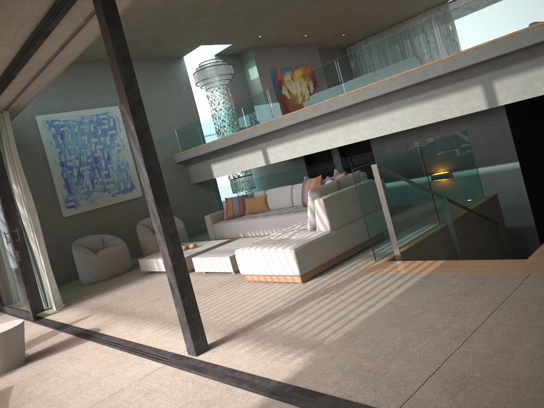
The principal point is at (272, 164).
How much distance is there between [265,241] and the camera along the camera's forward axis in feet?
17.6

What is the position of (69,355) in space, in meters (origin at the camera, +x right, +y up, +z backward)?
(-1.93, -1.82, -4.48)

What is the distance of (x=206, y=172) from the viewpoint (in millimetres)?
10676

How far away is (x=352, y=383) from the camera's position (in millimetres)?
2563

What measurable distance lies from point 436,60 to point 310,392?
4.65 meters

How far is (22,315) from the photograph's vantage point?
6.76m

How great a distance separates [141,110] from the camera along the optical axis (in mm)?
3576

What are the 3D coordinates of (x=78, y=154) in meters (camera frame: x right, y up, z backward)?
(-3.93, 0.21, -9.56)

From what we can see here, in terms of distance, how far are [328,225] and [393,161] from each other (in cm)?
106

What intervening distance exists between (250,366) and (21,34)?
11.3 ft

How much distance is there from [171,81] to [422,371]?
9.89m

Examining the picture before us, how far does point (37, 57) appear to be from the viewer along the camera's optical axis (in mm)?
4915

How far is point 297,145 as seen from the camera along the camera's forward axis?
27.7 ft

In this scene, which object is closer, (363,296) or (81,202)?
(363,296)

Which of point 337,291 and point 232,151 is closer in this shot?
point 337,291

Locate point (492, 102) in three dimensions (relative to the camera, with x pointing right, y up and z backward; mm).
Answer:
(2751, 772, -5864)

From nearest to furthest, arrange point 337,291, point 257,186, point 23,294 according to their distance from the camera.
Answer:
point 337,291 < point 23,294 < point 257,186

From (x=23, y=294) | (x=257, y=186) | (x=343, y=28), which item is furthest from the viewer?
(x=343, y=28)

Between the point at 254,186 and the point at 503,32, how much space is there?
6.09 m

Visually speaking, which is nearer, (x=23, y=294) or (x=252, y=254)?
(x=252, y=254)

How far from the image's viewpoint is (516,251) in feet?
25.2

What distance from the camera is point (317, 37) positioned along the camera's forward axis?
13.4m

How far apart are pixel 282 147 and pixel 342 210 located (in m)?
3.65
